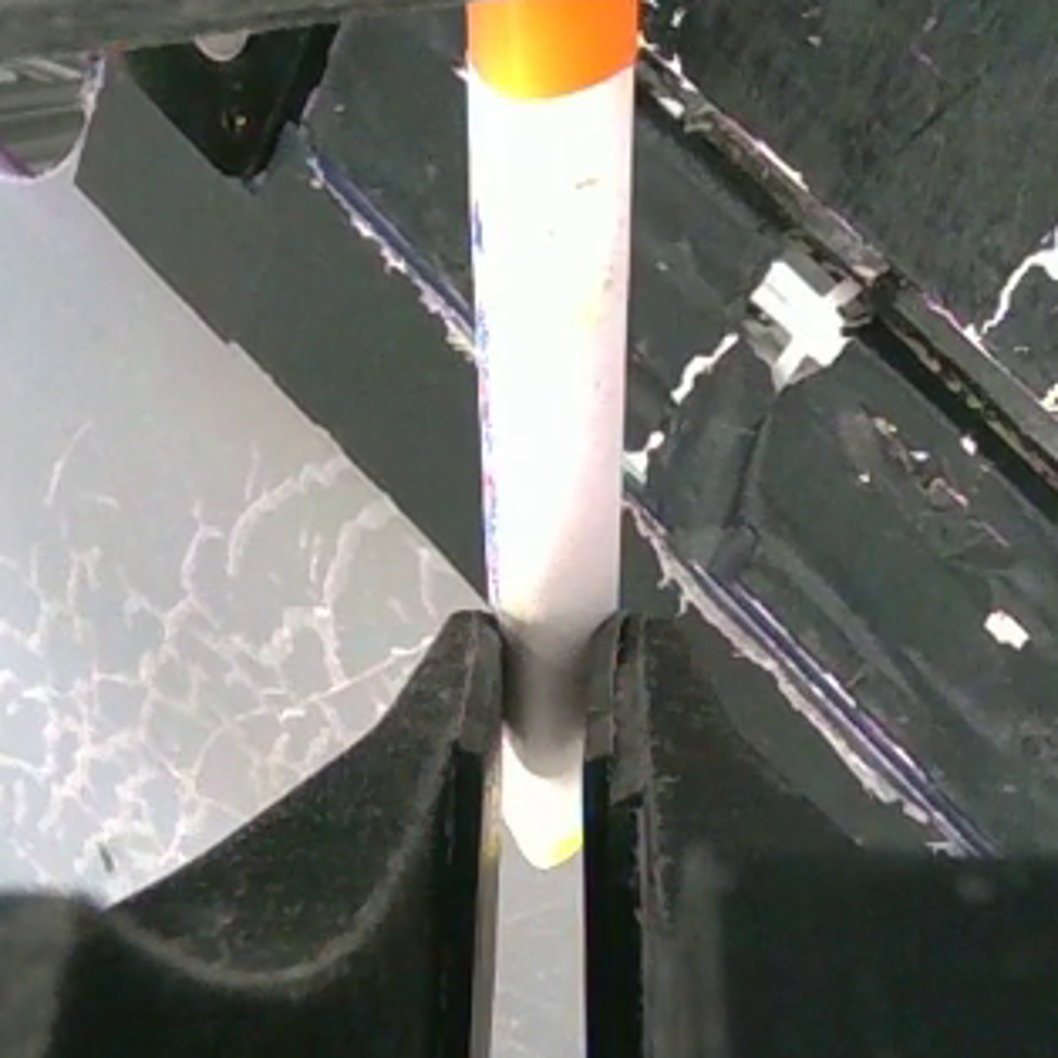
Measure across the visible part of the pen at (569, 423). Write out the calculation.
True size ≈ 1.2 cm
Edge pixels: (481, 420), (622, 425)
Size in pixels = √((622 − 481)² + (425 − 420)²) = 141 px
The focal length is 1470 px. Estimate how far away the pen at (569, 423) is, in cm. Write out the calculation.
Distance from the camera = focal length × true size / size in pixels = 1470 × 1.2 / 141 = 12.5 cm
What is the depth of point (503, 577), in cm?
13.4
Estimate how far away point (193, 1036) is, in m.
0.044
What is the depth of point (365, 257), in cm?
33.0
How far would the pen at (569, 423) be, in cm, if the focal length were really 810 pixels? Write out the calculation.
Distance from the camera = focal length × true size / size in pixels = 810 × 1.2 / 141 = 6.9 cm
